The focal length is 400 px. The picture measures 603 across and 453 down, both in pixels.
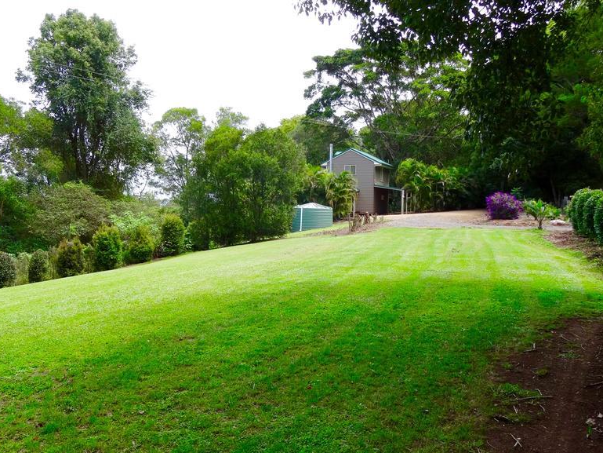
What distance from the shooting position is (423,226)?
65.6 ft

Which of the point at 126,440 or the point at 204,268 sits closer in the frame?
the point at 126,440

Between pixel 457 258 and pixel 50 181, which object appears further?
pixel 50 181

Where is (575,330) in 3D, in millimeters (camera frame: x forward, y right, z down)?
(4553, 3152, 1202)

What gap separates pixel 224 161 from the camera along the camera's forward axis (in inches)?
813

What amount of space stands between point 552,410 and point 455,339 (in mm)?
1375

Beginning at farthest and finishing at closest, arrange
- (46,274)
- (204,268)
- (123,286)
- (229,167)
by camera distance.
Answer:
(229,167), (46,274), (204,268), (123,286)

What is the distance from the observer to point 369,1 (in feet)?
17.3

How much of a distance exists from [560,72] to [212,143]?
945 inches

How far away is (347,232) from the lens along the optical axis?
19324mm

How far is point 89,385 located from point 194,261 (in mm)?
9633

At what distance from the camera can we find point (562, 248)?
11.5m

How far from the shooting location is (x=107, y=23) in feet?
89.3

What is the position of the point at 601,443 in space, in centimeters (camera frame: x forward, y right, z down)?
(265, 202, 145)

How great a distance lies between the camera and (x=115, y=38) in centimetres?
2771

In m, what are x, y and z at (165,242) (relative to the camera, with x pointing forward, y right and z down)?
(19.25, -6.57, 0.76)

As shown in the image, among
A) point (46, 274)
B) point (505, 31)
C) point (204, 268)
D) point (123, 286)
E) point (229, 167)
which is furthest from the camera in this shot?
point (229, 167)

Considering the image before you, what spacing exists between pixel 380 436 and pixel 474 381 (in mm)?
1175

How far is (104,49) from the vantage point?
26.2 metres

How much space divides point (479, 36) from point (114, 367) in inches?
220

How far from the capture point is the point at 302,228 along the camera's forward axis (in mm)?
26735

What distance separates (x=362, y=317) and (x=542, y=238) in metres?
11.8

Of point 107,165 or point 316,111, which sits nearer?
point 107,165
